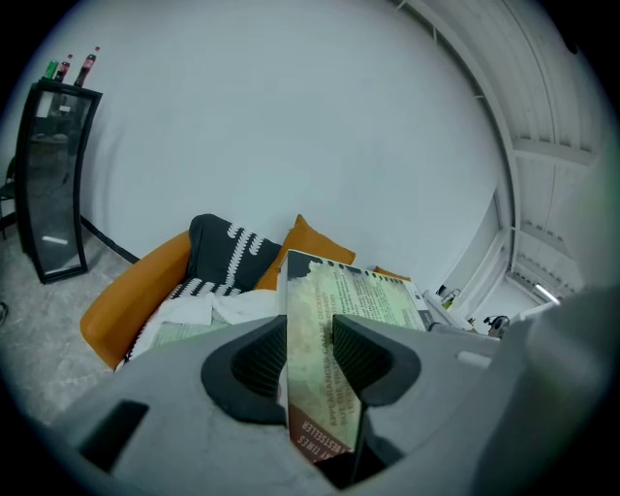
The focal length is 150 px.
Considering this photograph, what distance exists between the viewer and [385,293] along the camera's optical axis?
169mm

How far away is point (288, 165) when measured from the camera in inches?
24.71

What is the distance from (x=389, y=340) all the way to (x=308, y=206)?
0.704 metres

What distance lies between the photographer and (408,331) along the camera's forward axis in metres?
0.070

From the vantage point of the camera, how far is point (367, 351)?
6.9 cm

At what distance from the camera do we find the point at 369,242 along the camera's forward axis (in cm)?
87.4

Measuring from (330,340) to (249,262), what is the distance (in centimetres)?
65.8

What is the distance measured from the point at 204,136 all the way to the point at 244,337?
83.8 centimetres

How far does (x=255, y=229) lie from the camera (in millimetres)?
715

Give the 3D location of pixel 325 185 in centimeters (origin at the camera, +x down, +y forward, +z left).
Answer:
(-29.6, 69.4, -7.0)

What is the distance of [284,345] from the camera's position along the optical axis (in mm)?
95

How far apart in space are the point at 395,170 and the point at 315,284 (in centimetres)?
89.4

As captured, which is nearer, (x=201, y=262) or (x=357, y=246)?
(x=201, y=262)

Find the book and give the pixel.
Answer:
(333, 311)

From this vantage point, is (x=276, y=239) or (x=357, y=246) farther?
(x=357, y=246)

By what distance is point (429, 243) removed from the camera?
0.992 m

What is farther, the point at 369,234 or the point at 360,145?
the point at 369,234

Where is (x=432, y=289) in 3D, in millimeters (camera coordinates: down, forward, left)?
(477, 1270, -1307)
